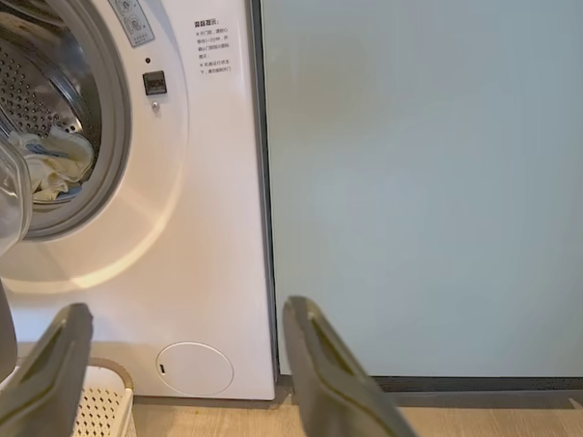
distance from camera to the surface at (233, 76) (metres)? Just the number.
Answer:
0.468
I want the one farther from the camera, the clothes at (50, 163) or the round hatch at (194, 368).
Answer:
round hatch
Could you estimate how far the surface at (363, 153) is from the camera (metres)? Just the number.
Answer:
0.513
